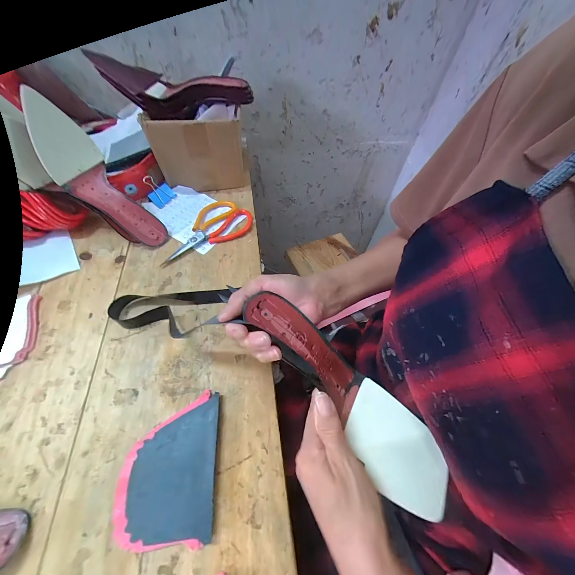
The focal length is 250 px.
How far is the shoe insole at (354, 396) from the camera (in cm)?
25.3
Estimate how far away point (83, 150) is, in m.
0.392
